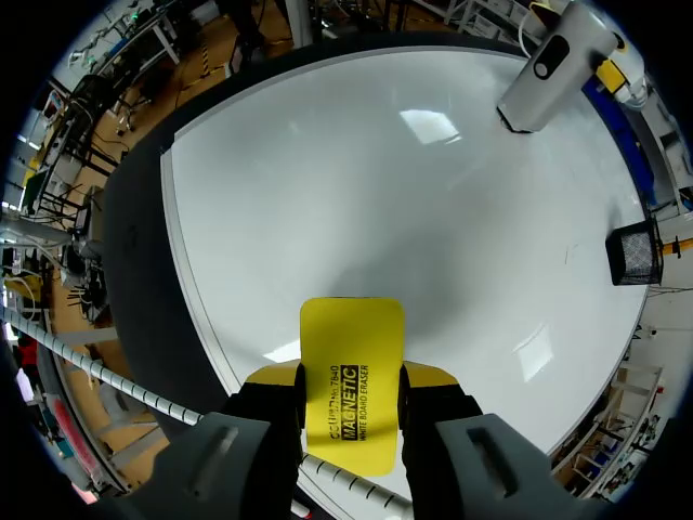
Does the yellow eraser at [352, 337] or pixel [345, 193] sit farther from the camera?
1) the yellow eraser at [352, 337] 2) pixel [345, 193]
2)
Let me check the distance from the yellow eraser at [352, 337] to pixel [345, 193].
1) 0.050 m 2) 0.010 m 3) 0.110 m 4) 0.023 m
3)
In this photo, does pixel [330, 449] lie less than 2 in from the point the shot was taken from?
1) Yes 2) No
2)
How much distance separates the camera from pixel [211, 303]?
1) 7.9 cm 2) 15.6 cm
2)
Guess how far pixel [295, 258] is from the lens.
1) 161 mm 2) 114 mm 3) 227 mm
1)
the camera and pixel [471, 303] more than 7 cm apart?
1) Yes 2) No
1)
